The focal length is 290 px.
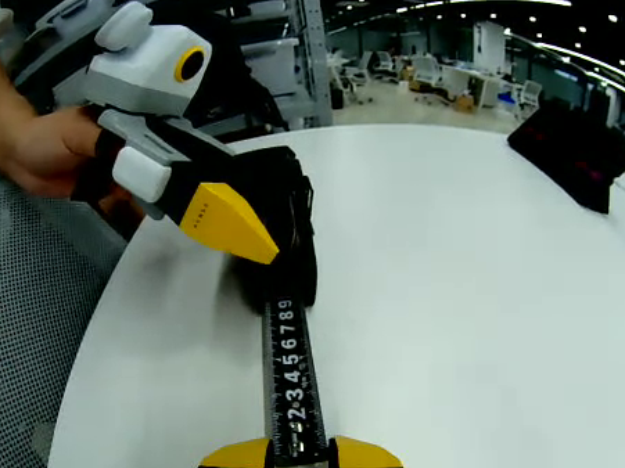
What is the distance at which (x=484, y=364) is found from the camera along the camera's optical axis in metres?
0.133

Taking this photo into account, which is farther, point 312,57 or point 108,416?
point 312,57

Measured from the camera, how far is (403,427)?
0.369 feet

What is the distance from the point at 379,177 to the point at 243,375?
0.247m

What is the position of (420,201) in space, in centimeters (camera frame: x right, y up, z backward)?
(10.3, 3.4, -27.0)

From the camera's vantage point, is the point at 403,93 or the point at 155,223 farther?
the point at 403,93

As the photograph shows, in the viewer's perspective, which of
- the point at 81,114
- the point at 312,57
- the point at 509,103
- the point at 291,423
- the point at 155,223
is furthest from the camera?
the point at 509,103

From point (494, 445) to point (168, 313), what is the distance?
0.217 meters

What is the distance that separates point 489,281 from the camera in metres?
0.182

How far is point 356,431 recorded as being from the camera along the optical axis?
113 mm

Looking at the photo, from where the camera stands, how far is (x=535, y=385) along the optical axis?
11.6 cm

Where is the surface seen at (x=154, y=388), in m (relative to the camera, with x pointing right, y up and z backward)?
(-0.093, -0.086, -0.135)

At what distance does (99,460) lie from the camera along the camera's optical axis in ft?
0.308

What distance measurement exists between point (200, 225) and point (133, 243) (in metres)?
0.172

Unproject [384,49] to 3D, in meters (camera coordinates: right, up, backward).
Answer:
(1.335, 3.543, -4.608)

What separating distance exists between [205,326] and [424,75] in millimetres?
4713

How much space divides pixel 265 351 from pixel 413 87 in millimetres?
4757

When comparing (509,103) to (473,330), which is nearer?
(473,330)

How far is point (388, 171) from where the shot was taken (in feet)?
1.072

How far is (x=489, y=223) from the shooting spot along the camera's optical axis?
0.781 feet

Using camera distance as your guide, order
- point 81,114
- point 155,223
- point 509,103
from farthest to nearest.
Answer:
point 509,103 → point 155,223 → point 81,114

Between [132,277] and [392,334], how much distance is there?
0.703 ft

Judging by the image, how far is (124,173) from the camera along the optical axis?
0.438ft
